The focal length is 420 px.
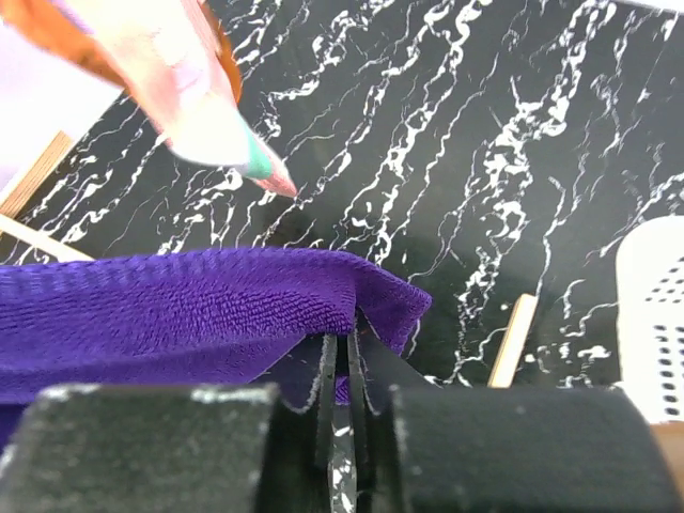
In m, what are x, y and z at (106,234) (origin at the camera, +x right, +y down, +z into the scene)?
(-0.279, -0.031, 0.484)

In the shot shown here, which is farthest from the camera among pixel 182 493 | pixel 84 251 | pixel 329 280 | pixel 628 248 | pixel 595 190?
pixel 84 251

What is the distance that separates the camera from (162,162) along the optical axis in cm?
51.1

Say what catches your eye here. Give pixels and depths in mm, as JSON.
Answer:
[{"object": "purple sock", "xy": [183, 309], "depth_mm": 139}]

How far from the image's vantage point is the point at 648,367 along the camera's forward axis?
0.336 m

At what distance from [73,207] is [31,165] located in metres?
0.082

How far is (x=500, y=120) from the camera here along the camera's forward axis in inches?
17.92

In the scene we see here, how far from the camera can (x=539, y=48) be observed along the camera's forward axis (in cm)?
48.4

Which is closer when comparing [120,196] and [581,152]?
[581,152]

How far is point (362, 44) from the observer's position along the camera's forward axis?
532 millimetres

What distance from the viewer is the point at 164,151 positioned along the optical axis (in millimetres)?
518

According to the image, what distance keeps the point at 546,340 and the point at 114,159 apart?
533 millimetres

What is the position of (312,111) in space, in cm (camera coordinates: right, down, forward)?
(-4.0, -18.0, 50.3)

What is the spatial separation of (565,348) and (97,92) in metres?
0.638

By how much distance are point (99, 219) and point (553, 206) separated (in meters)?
0.503

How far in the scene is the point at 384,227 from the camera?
1.408ft

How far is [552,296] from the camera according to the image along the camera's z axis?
0.375 meters

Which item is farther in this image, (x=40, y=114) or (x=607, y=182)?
(x=40, y=114)
